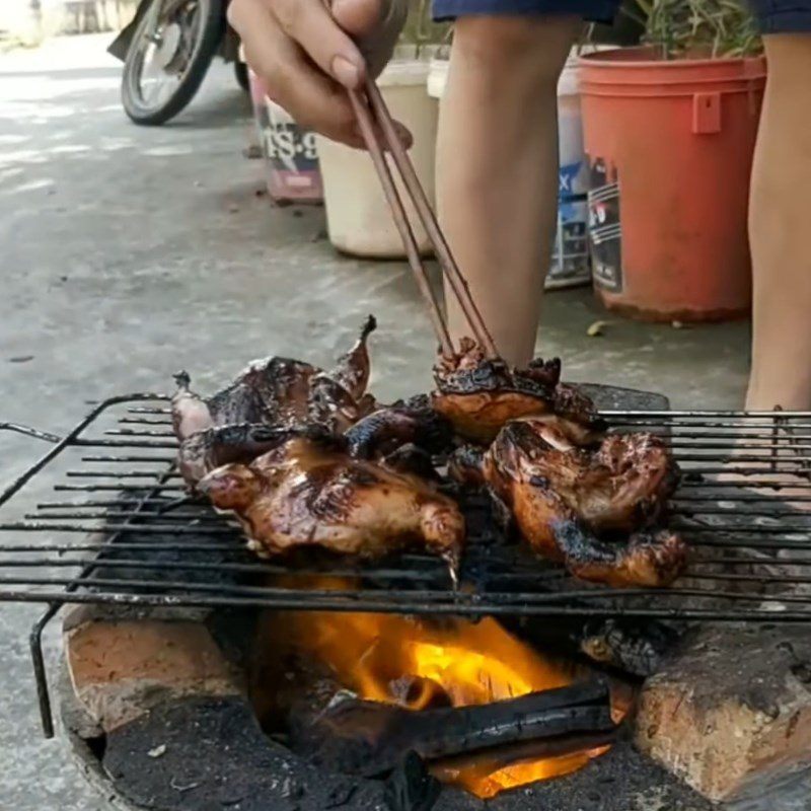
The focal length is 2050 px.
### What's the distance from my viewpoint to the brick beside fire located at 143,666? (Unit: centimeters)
125.5 centimeters, roughly.

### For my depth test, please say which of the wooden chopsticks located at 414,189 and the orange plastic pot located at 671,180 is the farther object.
It's the orange plastic pot.

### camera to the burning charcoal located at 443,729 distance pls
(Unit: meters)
1.234 meters, roughly.

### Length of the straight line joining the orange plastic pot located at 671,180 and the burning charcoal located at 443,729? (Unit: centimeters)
Around 136.7 centimeters, point to point.

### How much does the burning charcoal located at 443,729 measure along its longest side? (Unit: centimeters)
close to 19.0 centimeters

